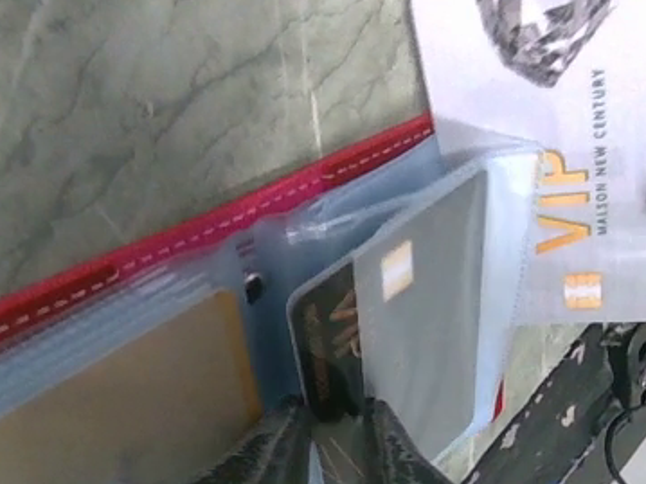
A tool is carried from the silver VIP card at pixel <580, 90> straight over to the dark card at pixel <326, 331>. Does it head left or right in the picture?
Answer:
left
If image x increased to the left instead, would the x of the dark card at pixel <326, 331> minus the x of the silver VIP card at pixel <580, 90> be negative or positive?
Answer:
positive
